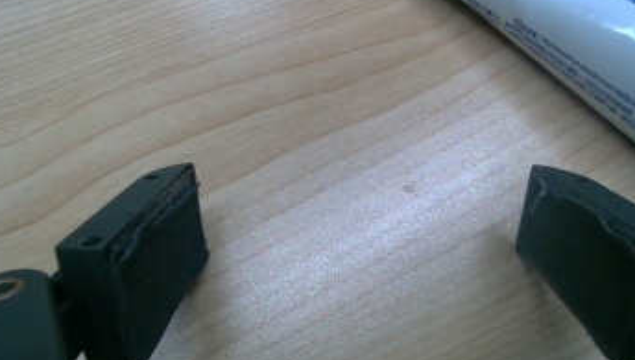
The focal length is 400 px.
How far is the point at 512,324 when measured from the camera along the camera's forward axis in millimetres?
95

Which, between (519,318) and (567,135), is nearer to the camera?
(519,318)

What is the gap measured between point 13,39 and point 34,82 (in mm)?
21

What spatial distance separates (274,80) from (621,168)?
0.354ft

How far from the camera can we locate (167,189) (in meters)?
0.081

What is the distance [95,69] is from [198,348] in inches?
3.72

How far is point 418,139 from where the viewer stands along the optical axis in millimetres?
118

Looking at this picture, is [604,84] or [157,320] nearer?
[157,320]

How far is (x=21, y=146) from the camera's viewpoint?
12.1cm

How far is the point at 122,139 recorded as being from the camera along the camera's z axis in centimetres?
12.1

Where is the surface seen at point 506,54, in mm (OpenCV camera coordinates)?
(63, -42, 132)

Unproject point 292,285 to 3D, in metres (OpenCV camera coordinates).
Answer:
(-0.006, 0.027, 0.101)

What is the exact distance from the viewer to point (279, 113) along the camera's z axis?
0.405 ft

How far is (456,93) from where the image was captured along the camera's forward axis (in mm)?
126

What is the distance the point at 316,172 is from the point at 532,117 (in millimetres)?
69

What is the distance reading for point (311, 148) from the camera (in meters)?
0.118

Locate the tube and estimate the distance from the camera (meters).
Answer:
(619, 54), 0.102 meters

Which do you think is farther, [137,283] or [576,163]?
[576,163]
